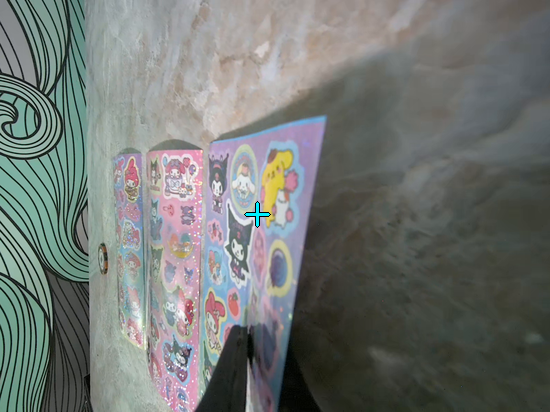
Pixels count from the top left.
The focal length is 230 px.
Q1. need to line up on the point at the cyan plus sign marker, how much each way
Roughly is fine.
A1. 2 mm right and 46 mm up

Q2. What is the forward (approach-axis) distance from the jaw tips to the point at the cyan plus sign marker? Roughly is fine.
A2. ~13 mm

